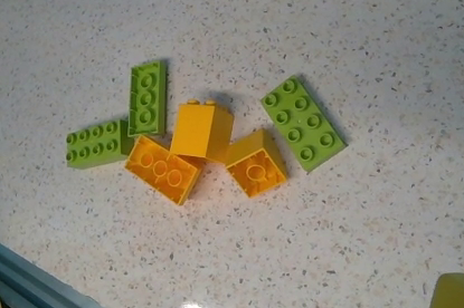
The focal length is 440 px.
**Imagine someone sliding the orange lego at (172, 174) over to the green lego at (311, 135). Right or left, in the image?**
Right

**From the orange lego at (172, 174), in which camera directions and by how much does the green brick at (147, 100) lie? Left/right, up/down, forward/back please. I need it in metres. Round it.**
Left: 0.03m; up: 0.06m; forward: 0.05m

